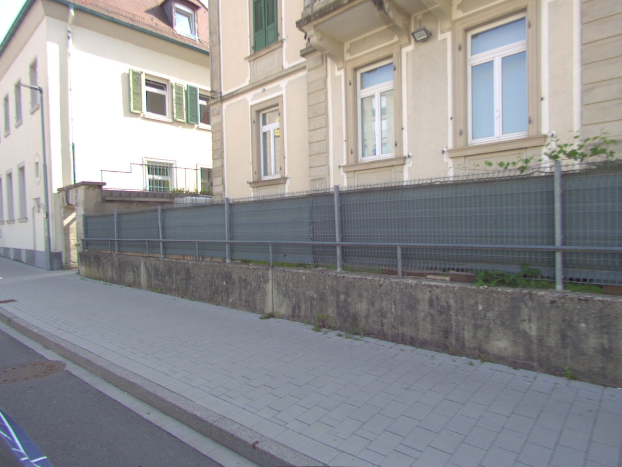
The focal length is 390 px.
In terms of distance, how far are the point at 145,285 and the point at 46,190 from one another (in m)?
7.92

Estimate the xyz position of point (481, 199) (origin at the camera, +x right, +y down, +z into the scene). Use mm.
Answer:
(1731, -334, 3906)

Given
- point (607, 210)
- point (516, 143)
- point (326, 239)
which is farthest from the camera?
point (516, 143)

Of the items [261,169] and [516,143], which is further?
[261,169]

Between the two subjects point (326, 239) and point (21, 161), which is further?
point (21, 161)

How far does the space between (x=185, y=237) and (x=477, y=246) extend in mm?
5884

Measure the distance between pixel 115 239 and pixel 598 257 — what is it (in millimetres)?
10090

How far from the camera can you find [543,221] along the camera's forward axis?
3553 millimetres

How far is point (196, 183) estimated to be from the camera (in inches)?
702

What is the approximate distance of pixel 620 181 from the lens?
3170mm

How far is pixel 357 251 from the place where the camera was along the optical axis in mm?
4966

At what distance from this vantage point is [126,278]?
9.49 m

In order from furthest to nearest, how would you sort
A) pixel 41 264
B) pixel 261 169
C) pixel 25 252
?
pixel 25 252, pixel 41 264, pixel 261 169

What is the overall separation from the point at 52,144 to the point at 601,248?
1590 centimetres

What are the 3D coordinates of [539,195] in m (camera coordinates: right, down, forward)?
(2.12, -0.35, 3.57)

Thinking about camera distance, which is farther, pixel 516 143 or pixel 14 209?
pixel 14 209

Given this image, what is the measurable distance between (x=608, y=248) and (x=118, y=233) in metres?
10.3

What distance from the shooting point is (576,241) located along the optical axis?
128 inches

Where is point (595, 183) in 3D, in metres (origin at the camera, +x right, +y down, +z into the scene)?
(2.43, -0.41, 3.29)

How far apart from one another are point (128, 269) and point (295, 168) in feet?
15.7

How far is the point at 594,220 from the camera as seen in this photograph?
3286 mm

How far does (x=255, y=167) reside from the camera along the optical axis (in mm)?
11409

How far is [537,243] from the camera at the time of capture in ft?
11.3
